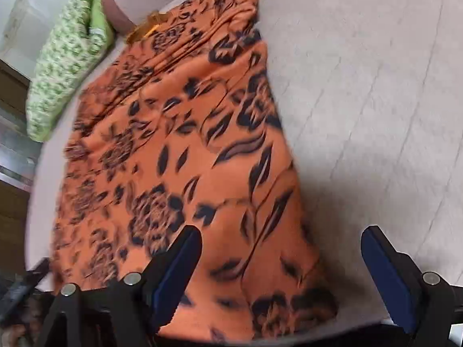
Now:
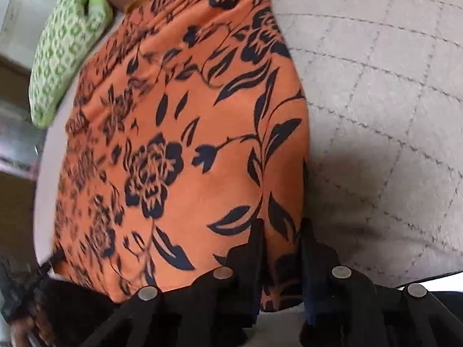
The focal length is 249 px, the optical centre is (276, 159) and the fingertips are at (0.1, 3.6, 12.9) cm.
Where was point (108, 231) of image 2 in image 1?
[111, 265]
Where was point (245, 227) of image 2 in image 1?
[238, 275]
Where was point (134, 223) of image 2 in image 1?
[138, 262]
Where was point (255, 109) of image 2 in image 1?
[250, 177]
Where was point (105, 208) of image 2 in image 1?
[108, 244]
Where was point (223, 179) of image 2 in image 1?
[221, 234]
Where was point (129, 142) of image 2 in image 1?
[132, 185]
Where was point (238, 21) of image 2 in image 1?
[235, 81]
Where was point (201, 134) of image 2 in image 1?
[201, 192]
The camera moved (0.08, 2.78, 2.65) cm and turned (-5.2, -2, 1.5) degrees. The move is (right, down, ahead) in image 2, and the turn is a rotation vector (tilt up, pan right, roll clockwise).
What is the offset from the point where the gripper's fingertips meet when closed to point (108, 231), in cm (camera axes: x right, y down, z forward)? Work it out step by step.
Same point in image 1: (111, 265)
Lens distortion: too large to triangulate
Depth by eye ≈ 20.0 cm
Right of the camera ≈ -16.9 cm
Down from the camera ≈ 7.2 cm
Offset = (right, down, depth) − fingertips = (-16.9, 7.2, 20.0) − (0.1, 3.6, 12.9) = (-17.0, 3.6, 7.1) cm
Would the fingertips close on that exact spot? no
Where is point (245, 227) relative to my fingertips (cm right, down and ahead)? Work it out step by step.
Same point in image 1: (238, 275)
Lens distortion: too large to triangulate
Depth by eye ≈ 12.3 cm
Right of the camera ≈ -1.6 cm
Down from the camera ≈ 3.5 cm
Offset = (right, down, depth) − fingertips = (-1.6, 3.5, 12.3) − (0.1, 3.6, 12.9) = (-1.7, -0.1, -0.6) cm
Would the fingertips close on that exact spot? yes
